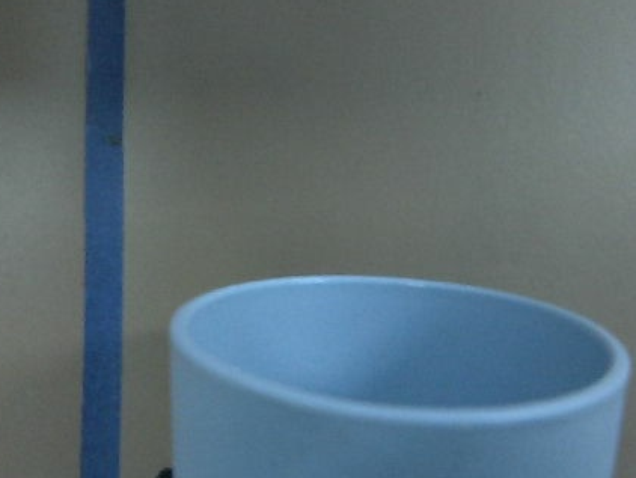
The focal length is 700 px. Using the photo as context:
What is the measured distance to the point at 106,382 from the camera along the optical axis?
0.632ft

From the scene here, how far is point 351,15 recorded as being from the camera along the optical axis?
0.209 meters

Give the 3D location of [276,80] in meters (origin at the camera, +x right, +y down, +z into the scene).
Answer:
(-0.012, -0.046, 0.204)

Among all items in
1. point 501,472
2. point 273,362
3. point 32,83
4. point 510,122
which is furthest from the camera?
point 510,122

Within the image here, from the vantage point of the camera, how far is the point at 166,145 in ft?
0.652

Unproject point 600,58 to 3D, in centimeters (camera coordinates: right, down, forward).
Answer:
(8.9, -5.7, 22.0)

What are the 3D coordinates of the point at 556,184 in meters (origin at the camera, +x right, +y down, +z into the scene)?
(0.074, -0.017, 0.216)

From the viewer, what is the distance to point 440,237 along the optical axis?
0.209 m

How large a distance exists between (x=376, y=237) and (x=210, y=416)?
0.291 feet

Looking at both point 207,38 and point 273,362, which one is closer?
point 273,362

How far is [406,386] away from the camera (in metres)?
0.172

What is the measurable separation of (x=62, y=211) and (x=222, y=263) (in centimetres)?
4.6

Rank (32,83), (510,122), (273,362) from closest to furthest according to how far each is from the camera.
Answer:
(273,362), (32,83), (510,122)

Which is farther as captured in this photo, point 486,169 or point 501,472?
point 486,169

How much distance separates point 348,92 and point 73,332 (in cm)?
10.4

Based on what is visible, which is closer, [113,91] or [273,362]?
[273,362]

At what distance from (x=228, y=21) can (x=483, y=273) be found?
0.106 m

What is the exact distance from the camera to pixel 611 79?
22.1 cm

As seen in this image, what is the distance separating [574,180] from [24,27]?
6.61 inches

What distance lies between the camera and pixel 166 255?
197 mm

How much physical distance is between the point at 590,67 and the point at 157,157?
13.6 centimetres

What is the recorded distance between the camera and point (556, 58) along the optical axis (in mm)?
218

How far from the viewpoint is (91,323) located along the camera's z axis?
19.3 cm
